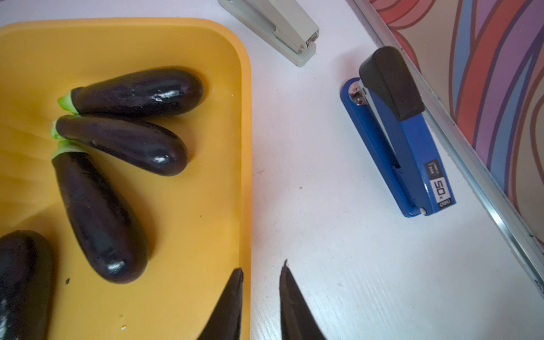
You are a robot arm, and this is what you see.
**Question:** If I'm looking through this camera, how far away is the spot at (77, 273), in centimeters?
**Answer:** It's roughly 18.5 cm from the lens.

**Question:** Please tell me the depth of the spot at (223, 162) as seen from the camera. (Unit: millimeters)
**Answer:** 203 mm.

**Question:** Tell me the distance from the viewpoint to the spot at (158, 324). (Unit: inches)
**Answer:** Roughly 6.9 in.

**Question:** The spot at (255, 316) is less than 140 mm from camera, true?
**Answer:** no

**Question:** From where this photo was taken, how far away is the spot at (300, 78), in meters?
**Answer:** It's roughly 0.228 m from the lens.

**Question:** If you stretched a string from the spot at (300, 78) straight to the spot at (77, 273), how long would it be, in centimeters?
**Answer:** Looks like 30.2 cm.

